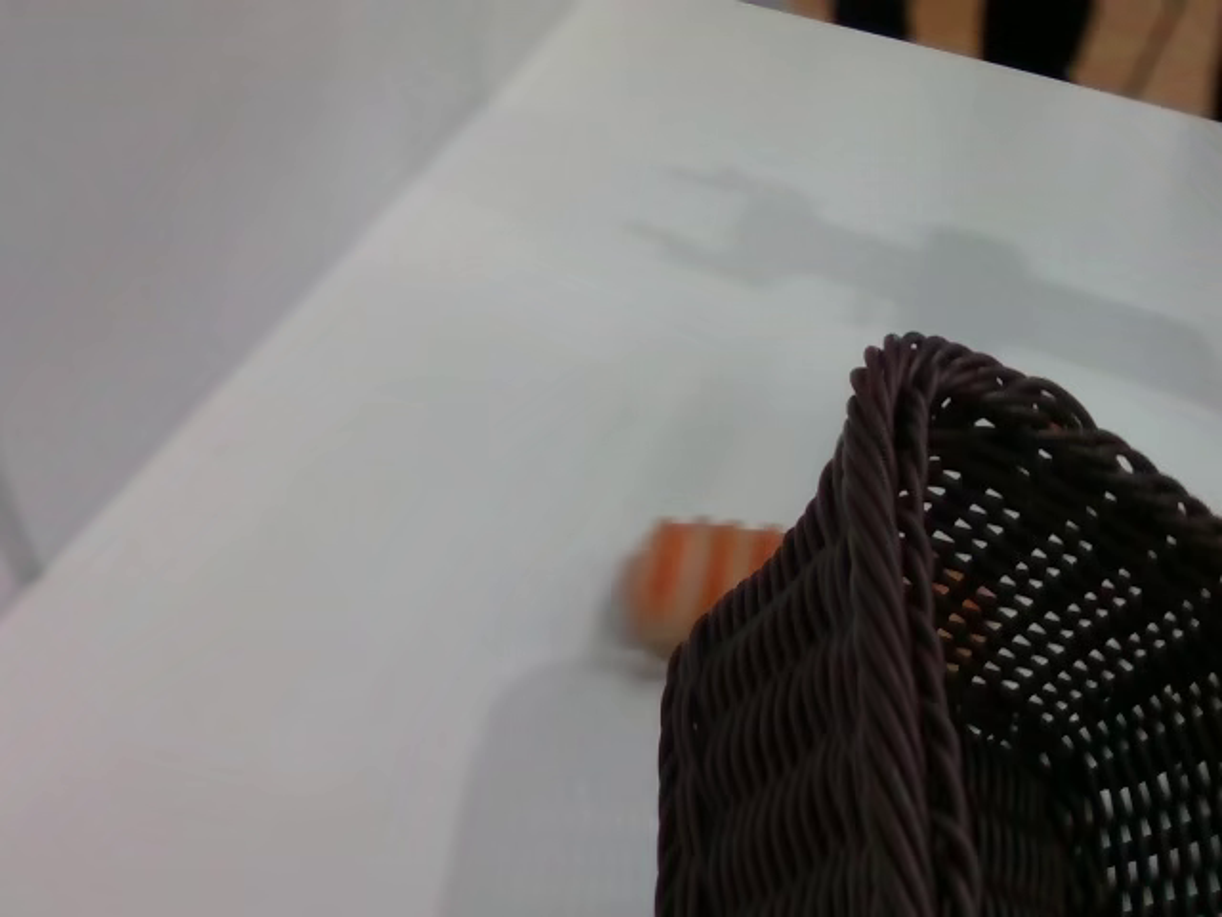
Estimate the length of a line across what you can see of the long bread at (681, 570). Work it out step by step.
Actual span ≈ 6.8 cm
Opposite edges: (622, 629), (731, 522)
Apparent span = √((731 − 622)² + (629 − 522)²) = 153 px
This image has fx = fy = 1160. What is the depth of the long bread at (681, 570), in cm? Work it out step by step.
Depth = focal length × actual span ÷ apparent span = 1160 × 6.8 ÷ 153 = 51.6 cm
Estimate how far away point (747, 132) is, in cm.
78.3
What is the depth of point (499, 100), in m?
0.779
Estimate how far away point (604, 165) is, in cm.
74.9
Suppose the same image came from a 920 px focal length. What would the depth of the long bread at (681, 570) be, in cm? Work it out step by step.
Depth = focal length × actual span ÷ apparent span = 920 × 6.8 ÷ 153 = 40.9 cm
